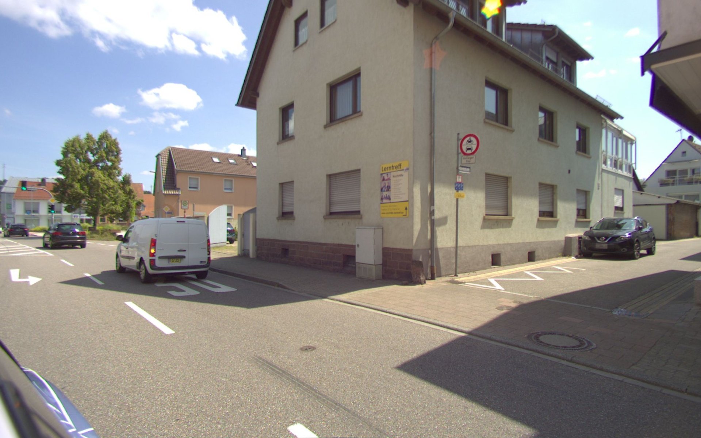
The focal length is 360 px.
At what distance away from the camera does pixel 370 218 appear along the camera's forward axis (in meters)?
10.2

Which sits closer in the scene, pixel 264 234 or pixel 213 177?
pixel 264 234

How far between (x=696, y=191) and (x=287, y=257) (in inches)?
1575

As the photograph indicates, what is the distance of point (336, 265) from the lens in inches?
450

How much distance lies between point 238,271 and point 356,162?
5.32 meters

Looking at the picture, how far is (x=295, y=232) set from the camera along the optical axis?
525 inches

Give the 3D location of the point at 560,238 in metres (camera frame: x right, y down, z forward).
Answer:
(8.58, 0.81, 14.50)

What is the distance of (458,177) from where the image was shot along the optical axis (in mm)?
9508

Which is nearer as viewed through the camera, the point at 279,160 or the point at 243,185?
the point at 279,160

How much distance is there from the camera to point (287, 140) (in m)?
13.8

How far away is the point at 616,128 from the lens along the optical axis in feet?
65.1

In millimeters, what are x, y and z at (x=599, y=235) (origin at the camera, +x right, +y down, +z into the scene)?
(9764, 668, 13970)

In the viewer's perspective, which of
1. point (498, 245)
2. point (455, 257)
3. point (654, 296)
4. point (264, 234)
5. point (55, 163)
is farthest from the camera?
point (55, 163)

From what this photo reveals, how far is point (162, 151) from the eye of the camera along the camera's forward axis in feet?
127

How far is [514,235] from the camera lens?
12.1 m

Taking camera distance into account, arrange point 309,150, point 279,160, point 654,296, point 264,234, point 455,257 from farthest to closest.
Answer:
point 264,234 → point 279,160 → point 309,150 → point 455,257 → point 654,296

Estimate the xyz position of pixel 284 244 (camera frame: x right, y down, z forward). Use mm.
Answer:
(-2318, 984, 13915)

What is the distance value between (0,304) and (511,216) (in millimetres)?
13023

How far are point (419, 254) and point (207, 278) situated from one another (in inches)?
236

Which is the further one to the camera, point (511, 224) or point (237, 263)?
point (237, 263)

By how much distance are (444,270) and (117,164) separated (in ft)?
135

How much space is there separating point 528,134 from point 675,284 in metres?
6.27

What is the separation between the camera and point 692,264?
38.3ft
